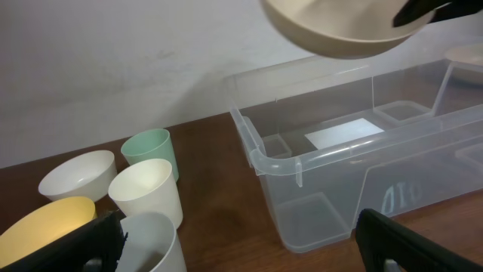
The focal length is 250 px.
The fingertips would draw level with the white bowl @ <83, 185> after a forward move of 0.234 metres.
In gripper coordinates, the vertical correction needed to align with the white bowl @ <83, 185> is 0.163 metres down.
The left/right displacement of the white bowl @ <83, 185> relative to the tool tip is 0.248 metres to the left.
